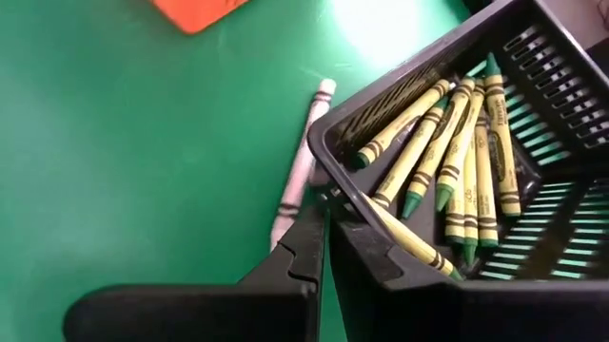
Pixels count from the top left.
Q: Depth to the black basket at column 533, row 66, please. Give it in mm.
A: About 170 mm.
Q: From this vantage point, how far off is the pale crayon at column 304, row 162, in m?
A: 0.149 m or so.
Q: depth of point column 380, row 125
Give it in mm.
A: 160 mm from the camera.
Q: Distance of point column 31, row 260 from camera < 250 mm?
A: yes
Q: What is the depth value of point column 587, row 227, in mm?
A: It's about 141 mm away.
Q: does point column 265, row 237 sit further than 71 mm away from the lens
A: yes
